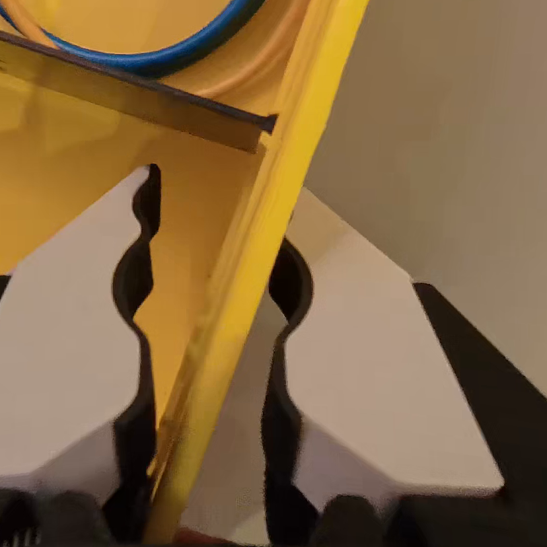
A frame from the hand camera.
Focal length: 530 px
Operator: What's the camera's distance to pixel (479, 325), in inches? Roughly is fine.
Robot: about 7 in
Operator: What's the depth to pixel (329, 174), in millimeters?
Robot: about 181 mm
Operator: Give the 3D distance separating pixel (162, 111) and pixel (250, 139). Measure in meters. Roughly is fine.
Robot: about 0.03 m
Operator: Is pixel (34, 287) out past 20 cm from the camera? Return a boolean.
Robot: false
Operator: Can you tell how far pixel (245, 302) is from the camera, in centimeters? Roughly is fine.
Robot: about 10 cm
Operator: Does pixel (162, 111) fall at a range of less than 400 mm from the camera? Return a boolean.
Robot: true
